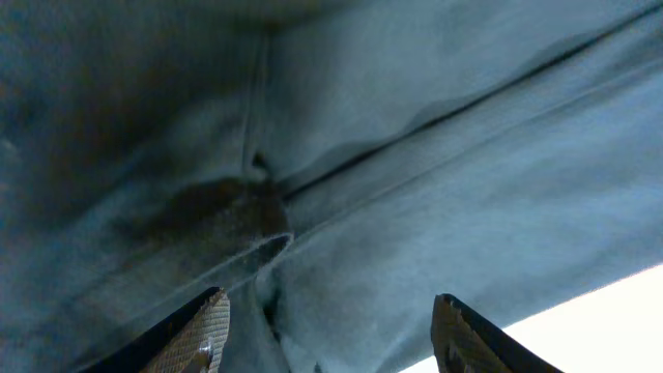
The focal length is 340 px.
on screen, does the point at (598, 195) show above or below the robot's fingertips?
In the frame, the point at (598, 195) is above the robot's fingertips.
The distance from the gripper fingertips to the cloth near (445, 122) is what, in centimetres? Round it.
Estimated at 9 cm.
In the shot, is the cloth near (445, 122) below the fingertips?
No.
